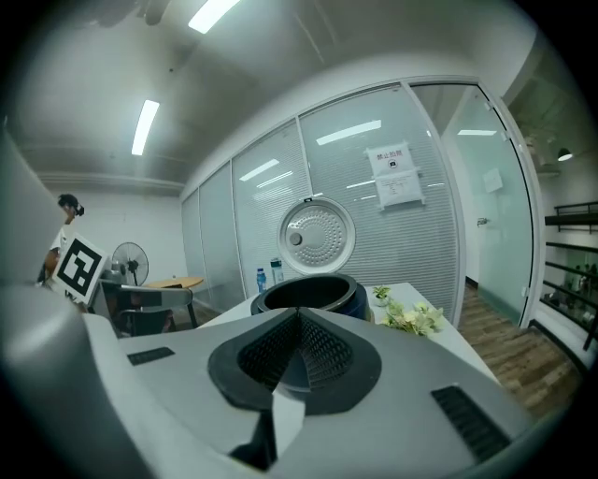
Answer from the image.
Let me know the depth of the spot at pixel x=384, y=275. No need to be exact.
Roughly 1.0 metres from the viewpoint.
Measure how much further back the spot at pixel x=244, y=163 is relative to the spot at pixel x=347, y=258. No need to be exact.
Depth difference is 1.2 metres.
Which one's further back, the spot at pixel x=220, y=168 or the spot at pixel x=356, y=209?
the spot at pixel x=220, y=168
Depth ordering question: the spot at pixel x=194, y=306 in front of the spot at pixel x=253, y=124 relative to the camera?
Nope.
What's the 3D distance the spot at pixel x=347, y=258 to the spot at pixel x=244, y=163? No need to be exact.
It's about 1.8 metres.
Work out how far the spot at pixel x=220, y=168 is from the spot at pixel x=356, y=209. No need to be exact.
I'd say 2.1 metres.
